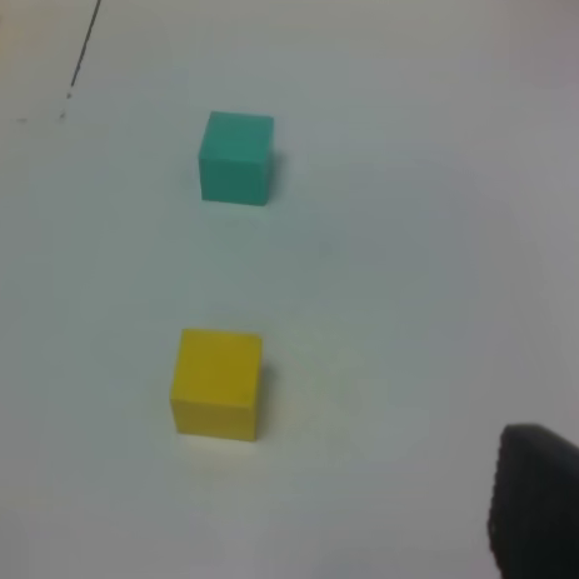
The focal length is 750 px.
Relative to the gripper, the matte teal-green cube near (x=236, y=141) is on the right.
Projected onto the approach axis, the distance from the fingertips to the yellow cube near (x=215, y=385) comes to 18 cm.
